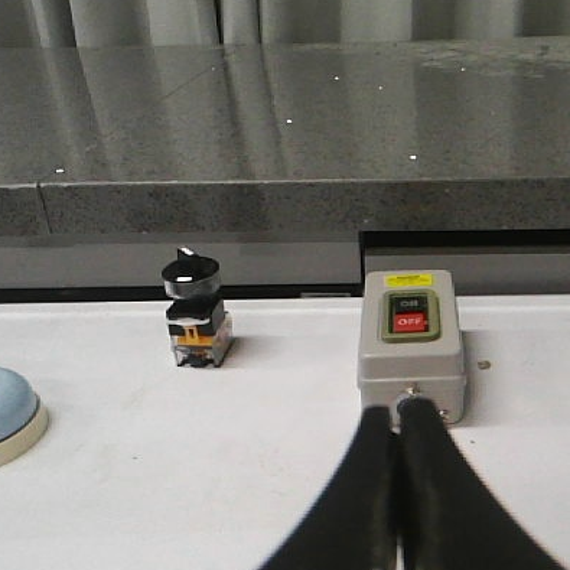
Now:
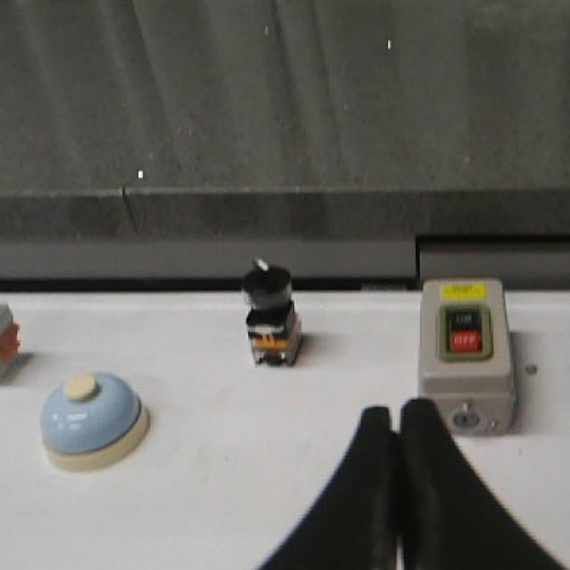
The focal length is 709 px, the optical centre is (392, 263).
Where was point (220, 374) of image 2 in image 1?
[135, 377]
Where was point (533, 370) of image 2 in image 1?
[485, 365]
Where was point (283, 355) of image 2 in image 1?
[209, 355]
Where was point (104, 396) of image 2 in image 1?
out of view
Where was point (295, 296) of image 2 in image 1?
[227, 301]
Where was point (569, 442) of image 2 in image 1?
[527, 433]
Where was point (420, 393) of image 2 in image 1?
[360, 379]
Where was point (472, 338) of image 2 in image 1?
[418, 320]
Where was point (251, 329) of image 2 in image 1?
[172, 322]
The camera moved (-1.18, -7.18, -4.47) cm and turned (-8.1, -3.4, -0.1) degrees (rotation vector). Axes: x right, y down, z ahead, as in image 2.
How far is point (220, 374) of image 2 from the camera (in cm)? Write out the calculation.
Same point in image 1: (135, 377)
Lens distortion: small
With the camera's turn undone = (135, 377) rotated by (8.1, 3.4, 0.1) degrees = (184, 274)
Disparity in y = 274 - 374 = -100 px
Pixels from centre = 274 - 263 = 11 px
Depth = (focal length * move down - pixels from centre * move ahead) / disparity = (709 * (-7.18) - 11 * (-4.47)) / (-100) = (-5090.62 - (-49.17)) / (-100) = -5041.45 / (-100) = 50.4 cm
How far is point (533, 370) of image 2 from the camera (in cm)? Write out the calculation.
Same point in image 1: (485, 365)
Lens distortion: small
With the camera's turn undone = (485, 365) rotated by (8.1, 3.4, 0.1) degrees = (527, 265)
Disparity in y = 265 - 370 = -105 px
Pixels from centre = 265 - 263 = 2 px
Depth = (focal length * move down - pixels from centre * move ahead) / disparity = (709 * (-7.18) - 2 * (-4.47)) / (-105) = (-5090.62 - (-8.94)) / (-105) = -5081.68 / (-105) = 48.4 cm
